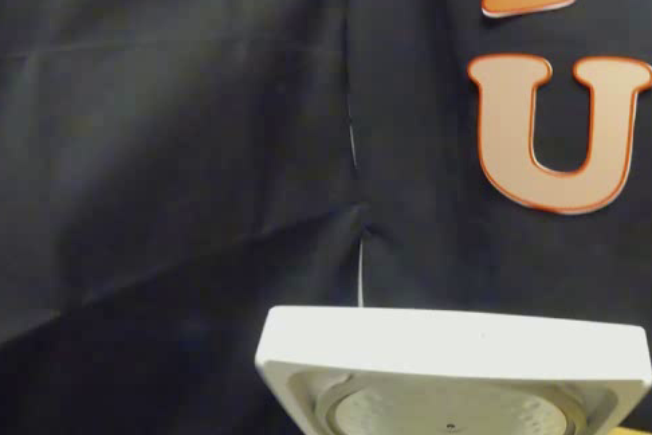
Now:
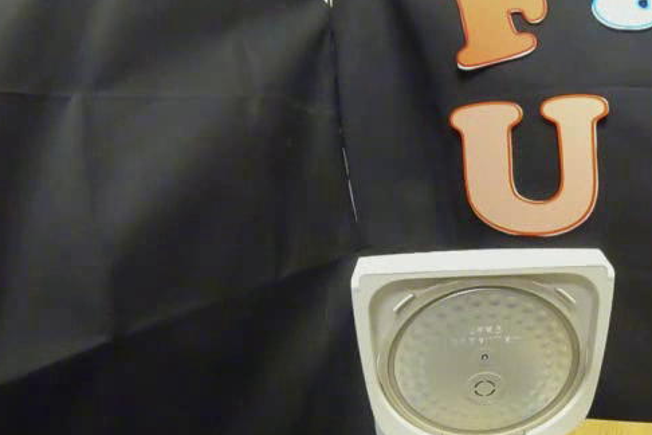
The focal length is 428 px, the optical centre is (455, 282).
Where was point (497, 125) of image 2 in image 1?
[521, 81]
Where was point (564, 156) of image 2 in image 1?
[595, 126]
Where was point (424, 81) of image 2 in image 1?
[443, 25]
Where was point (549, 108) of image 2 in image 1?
[584, 69]
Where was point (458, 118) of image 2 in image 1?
[477, 69]
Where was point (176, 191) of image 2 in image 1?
[142, 146]
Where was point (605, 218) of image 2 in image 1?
[633, 202]
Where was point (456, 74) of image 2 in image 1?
[480, 20]
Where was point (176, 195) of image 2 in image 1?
[142, 151]
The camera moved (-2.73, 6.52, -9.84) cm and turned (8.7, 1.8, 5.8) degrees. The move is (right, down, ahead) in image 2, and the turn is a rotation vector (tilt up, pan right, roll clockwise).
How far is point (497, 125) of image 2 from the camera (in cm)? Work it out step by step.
Match in image 1: (521, 81)
Lens distortion: too large to triangulate
Estimated depth ≈ 84.8 cm
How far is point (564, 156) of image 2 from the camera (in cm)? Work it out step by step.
Match in image 1: (595, 126)
Lens distortion: too large to triangulate
Estimated depth ≈ 78.9 cm
